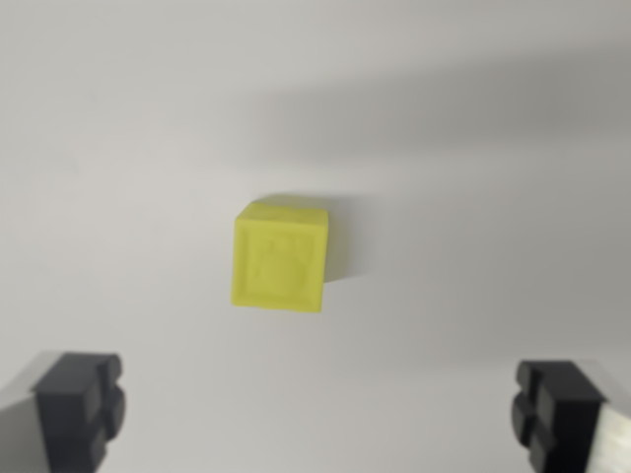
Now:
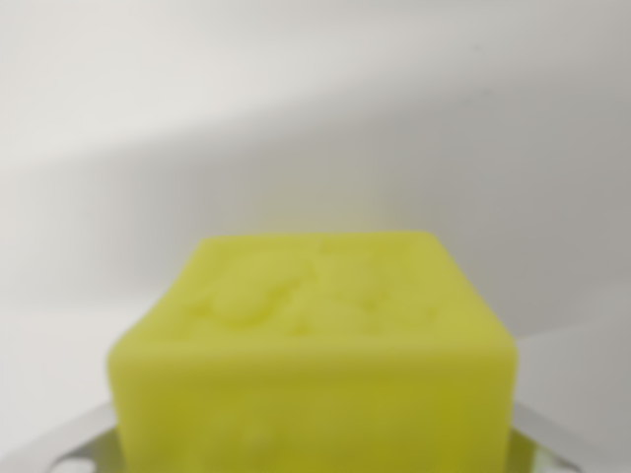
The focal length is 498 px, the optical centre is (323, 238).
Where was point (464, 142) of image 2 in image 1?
[348, 182]
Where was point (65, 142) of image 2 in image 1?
[190, 165]
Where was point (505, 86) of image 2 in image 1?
[364, 162]
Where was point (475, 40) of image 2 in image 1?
[353, 144]
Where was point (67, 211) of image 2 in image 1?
[186, 193]
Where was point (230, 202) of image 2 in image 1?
[252, 196]
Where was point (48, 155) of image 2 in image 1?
[182, 169]
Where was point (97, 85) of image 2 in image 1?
[206, 145]
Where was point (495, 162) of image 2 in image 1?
[360, 191]
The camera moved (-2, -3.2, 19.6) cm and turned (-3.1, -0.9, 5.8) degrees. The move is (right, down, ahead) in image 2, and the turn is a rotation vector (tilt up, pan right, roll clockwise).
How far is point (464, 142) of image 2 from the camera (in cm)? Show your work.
Same point in image 1: (348, 182)
Lens distortion: small
Without the rotation = (348, 182) rotated by (3.1, 0.9, -5.8) degrees = (349, 152)
Disparity in x = 349 - 464 = -115 px
Pixels from centre = 349 - 323 = 26 px
Depth = (focal length × move right - pixels from centre × move ahead) / disparity = (498 × (-2) - 26 × 19.6) / (-115) = (-996 - 509.6) / (-115) = -1505.6 / (-115) = 13.1 cm
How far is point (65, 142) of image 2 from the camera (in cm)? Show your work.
Same point in image 1: (190, 165)
Lens distortion: small
Without the rotation = (190, 165) rotated by (3.1, 0.9, -5.8) degrees = (189, 151)
Disparity in x = 189 - 65 = 124 px
Pixels from centre = 189 - 323 = -134 px
Depth = (focal length × move right - pixels from centre × move ahead) / disparity = (498 × (-2) - (-134) × 19.6) / 124 = (-996 - (-2626.4)) / 124 = 1630.4 / 124 = 13.1 cm
